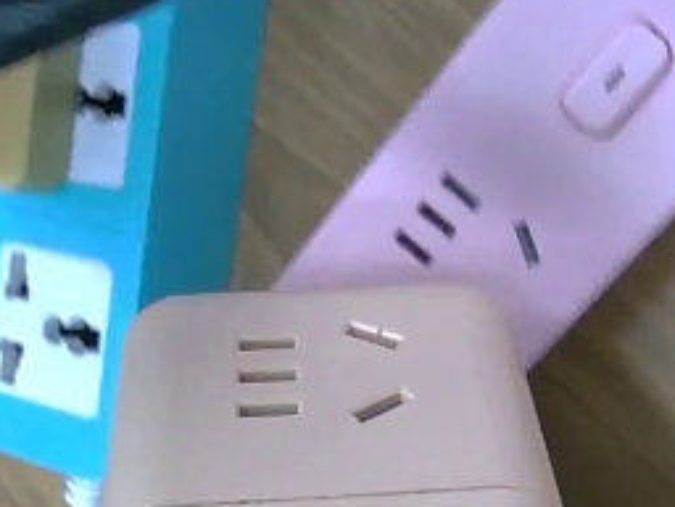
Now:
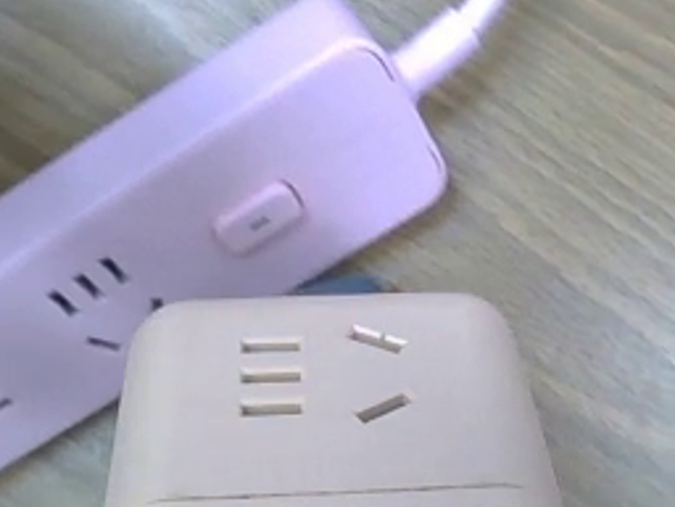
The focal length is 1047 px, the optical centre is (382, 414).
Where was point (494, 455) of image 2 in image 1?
moved
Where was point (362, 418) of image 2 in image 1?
moved
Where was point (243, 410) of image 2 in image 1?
moved
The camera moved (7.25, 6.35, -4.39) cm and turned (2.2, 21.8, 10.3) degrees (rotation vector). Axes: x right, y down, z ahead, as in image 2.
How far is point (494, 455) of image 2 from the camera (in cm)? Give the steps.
In image 1: it moved, so can't triangulate
Estimated depth ≈ 12.8 cm
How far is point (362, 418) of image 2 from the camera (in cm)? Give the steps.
In image 1: it moved, so can't triangulate
Estimated depth ≈ 13.2 cm
